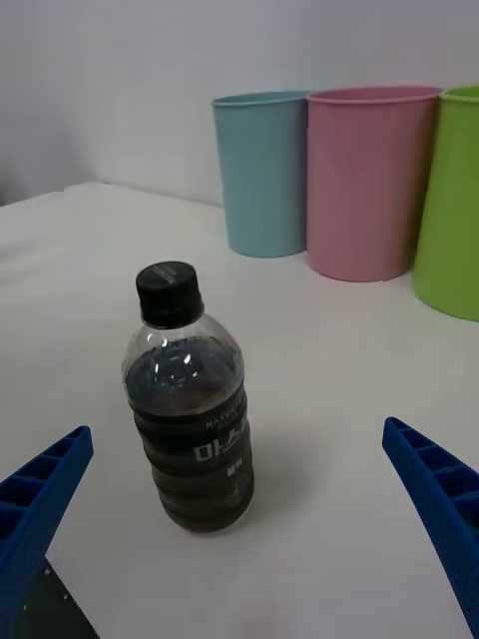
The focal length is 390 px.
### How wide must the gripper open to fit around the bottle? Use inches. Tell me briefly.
About 2.5 in across.

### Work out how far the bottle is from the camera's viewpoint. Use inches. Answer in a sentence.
I'd estimate 7.9 in.

